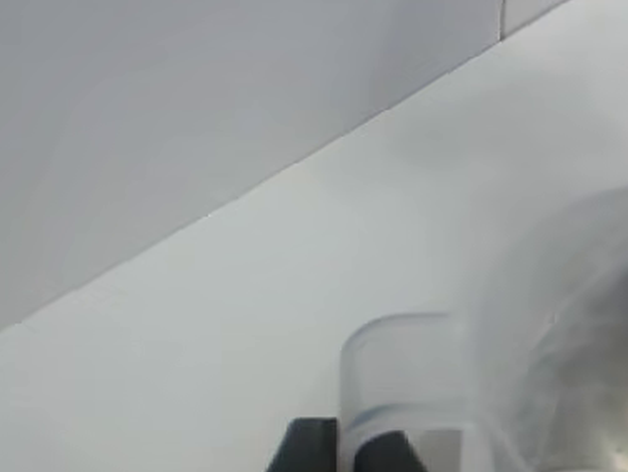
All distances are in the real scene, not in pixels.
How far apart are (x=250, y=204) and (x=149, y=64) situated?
0.386 ft

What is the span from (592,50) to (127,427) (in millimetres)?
339

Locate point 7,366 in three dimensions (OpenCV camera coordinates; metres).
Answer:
(-0.155, 0.067, 0.447)

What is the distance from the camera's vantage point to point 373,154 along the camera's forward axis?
0.49 meters

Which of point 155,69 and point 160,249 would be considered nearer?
point 155,69

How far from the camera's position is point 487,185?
0.47m

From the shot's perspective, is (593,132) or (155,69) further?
(593,132)

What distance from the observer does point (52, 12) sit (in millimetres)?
349

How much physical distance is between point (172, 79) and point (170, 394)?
15.0 cm

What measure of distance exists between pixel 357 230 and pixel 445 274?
0.06 meters

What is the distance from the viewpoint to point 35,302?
460mm

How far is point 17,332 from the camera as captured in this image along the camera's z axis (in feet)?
1.51

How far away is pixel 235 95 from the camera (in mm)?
436

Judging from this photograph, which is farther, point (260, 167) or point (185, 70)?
point (260, 167)

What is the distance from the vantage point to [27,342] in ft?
1.49

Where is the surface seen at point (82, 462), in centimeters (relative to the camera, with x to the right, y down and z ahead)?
(-10.8, 10.6, 40.7)

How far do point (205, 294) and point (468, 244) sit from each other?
14.0 centimetres

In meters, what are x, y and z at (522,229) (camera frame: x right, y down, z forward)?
(0.109, -0.003, 0.446)

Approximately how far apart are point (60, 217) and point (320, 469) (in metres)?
0.35

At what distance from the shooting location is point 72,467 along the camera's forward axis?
406 millimetres

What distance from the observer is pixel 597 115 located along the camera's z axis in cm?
48.3
